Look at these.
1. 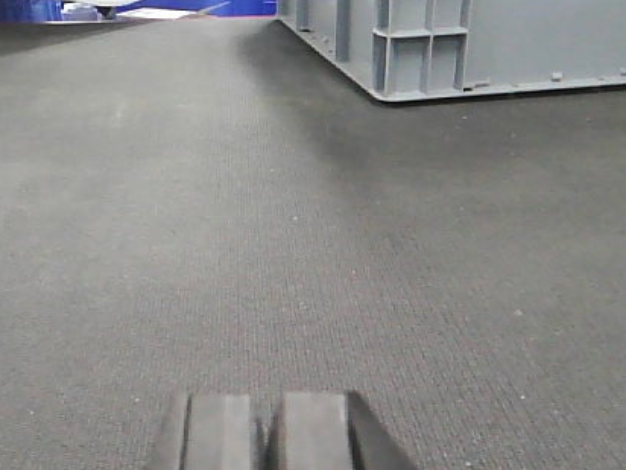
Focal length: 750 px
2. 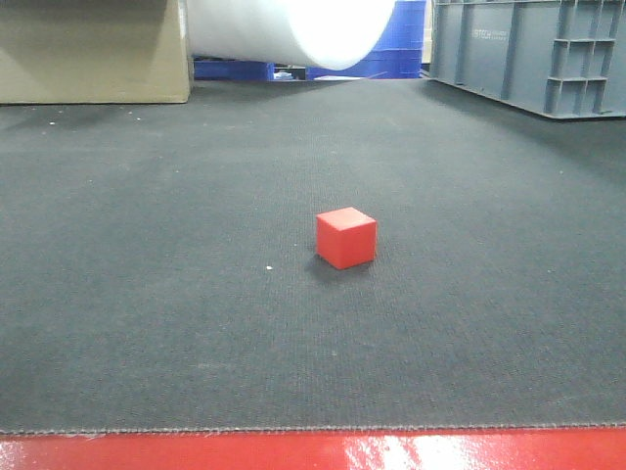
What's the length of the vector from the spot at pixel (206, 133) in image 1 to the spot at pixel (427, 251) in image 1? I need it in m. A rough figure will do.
0.31
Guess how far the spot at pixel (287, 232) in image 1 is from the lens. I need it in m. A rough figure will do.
0.52
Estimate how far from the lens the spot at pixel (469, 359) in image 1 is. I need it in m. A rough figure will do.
0.39
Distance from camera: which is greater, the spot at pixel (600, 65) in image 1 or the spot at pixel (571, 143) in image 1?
spot at pixel (600, 65) in image 1
